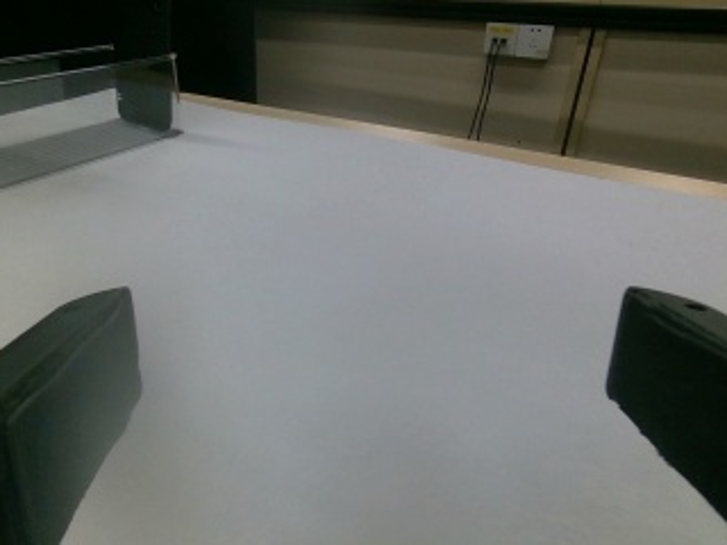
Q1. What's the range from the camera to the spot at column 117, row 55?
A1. 462 mm.

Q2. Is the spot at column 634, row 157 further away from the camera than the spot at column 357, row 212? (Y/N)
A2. Y.

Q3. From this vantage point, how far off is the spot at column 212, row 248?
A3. 285 mm.

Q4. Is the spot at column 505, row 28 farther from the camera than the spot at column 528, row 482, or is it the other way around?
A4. The spot at column 505, row 28.

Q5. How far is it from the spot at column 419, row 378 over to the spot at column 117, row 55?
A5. 449 mm.

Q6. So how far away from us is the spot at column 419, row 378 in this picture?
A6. 202 mm.

